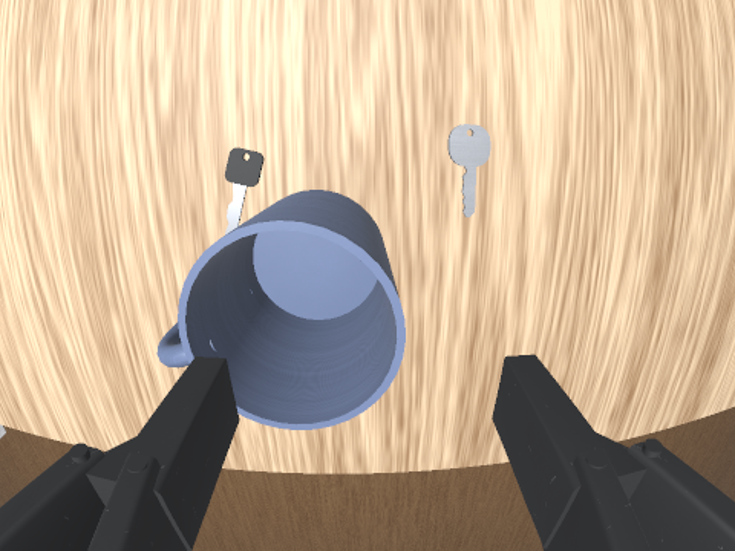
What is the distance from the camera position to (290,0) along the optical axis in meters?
0.181

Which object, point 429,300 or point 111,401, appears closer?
point 429,300

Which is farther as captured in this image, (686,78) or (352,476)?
(352,476)

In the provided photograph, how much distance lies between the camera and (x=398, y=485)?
1349 millimetres

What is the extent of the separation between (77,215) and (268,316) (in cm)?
15.3

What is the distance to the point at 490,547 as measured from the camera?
1.520 meters

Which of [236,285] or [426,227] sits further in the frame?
[426,227]

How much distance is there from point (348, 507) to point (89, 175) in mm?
1537

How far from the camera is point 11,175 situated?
201mm

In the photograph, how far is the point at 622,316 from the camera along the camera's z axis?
24.4 cm

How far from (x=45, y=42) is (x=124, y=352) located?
232 mm

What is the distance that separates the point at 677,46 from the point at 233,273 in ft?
1.066

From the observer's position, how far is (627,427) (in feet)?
0.915

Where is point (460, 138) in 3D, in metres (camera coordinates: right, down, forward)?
(0.051, -0.075, 0.205)

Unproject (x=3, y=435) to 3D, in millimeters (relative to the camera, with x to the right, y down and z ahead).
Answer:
(-1881, 827, 1310)

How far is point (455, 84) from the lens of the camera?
0.198m

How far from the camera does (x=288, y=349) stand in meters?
0.194
